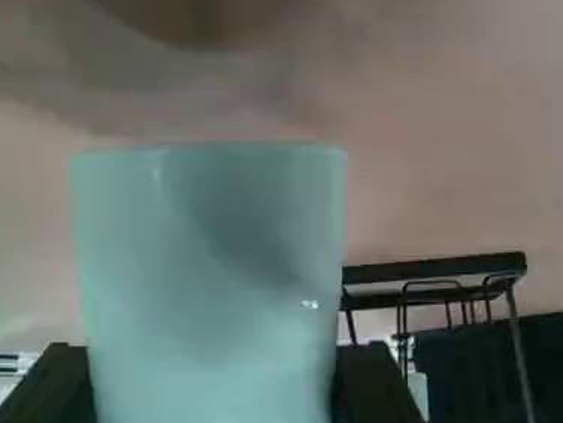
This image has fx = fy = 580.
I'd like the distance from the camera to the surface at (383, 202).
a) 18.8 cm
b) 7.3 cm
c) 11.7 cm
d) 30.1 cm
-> d) 30.1 cm
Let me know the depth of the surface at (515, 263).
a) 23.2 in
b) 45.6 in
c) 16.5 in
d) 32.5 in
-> c) 16.5 in
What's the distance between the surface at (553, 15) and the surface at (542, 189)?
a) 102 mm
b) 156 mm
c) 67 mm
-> b) 156 mm
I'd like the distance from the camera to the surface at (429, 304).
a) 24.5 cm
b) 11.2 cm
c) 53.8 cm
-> c) 53.8 cm
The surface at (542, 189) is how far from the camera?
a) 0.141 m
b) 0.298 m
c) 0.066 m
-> b) 0.298 m
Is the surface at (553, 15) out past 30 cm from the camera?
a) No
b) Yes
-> a) No
